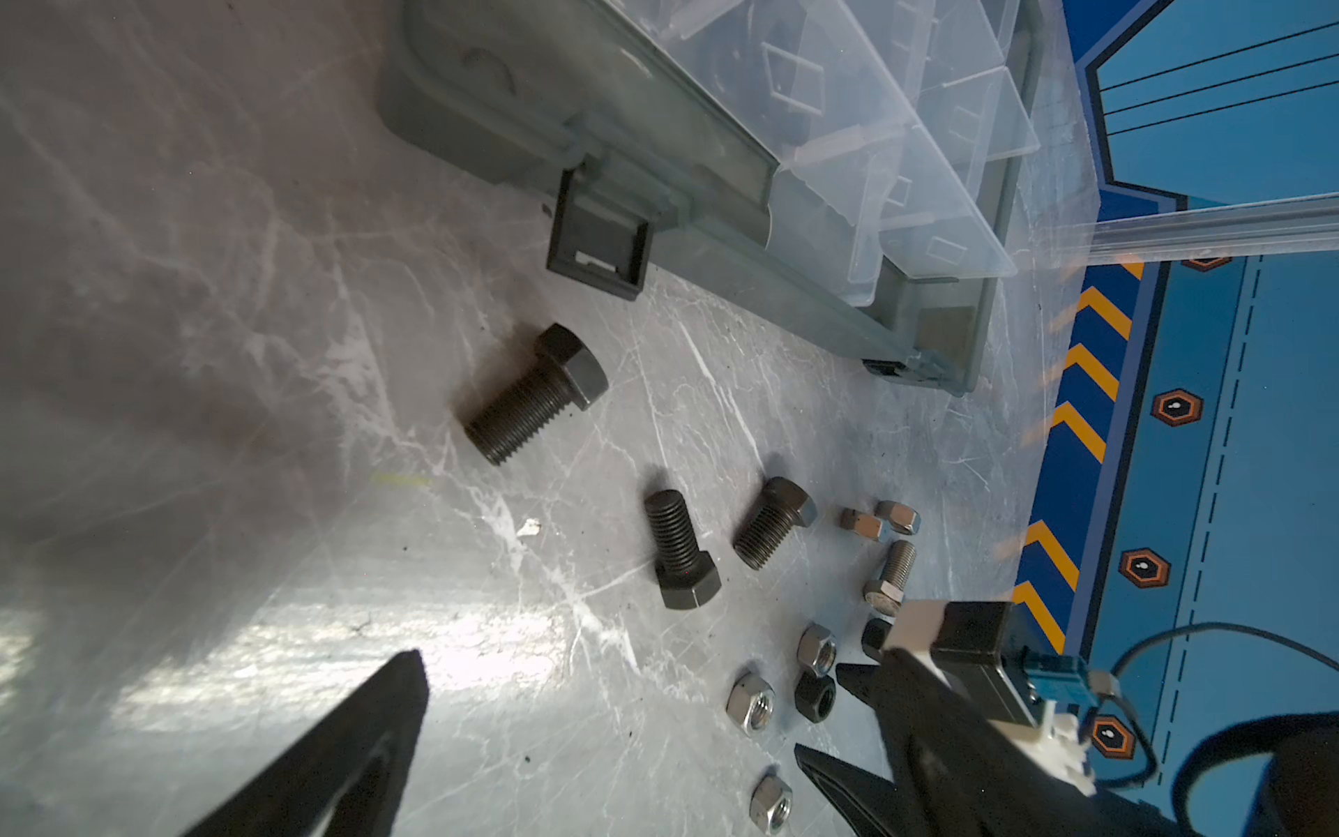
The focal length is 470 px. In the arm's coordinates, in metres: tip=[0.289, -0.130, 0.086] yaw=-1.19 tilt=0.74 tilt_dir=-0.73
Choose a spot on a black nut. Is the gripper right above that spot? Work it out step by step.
Black nut: pixel (816, 690)
Where the gripper would land: (499, 550)
Offset right in the image ≈ 0.181 m
Offset up in the image ≈ -0.132 m
Image right, in the arm's axes = (cos(yaw), sin(yaw)) = (cos(-1.19), sin(-1.19)) = (0.372, -0.928)
Image up, in the arm's axes = (-sin(yaw), cos(yaw)) = (0.928, 0.372)
Move = offset right × image right + offset up × image up = 0.181 × (0.372, -0.928) + (-0.132) × (0.928, 0.372) = (-0.055, -0.217) m
Goal = tip + move = (0.289, -0.130) + (-0.055, -0.217) = (0.234, -0.347) m
Distance to move = √((-0.055)² + (-0.217)²) = 0.224 m
Lined up (within 0.02 m)? 0.224 ≥ 0.02, so no
